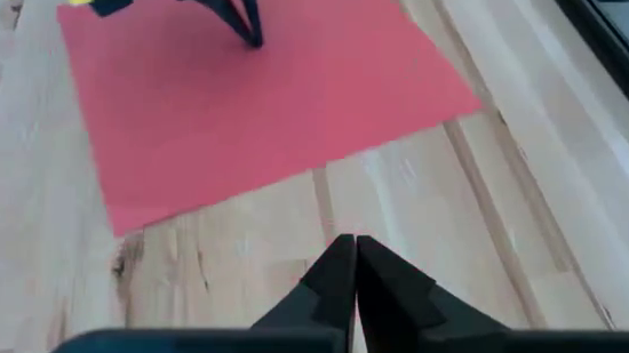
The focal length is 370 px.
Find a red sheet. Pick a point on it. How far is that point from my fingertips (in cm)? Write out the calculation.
Where the fingertips would meet: pixel (360, 253), depth ≈ 10.9 cm
Red sheet: pixel (259, 94), depth ≈ 30.1 cm
Ahead = object depth − fingertip depth = 30.1 − 10.9 = 19.2 cm
Right of the fingertips ≈ -6.4 cm
Down from the fingertips ≈ -9.7 cm
Total distance = √(ahead² + right² + down²) = √(19.2² + (-6.4)² + (-9.7)²) = 22.4 cm
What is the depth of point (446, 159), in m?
0.290
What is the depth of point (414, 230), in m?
0.257
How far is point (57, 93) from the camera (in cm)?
27.9
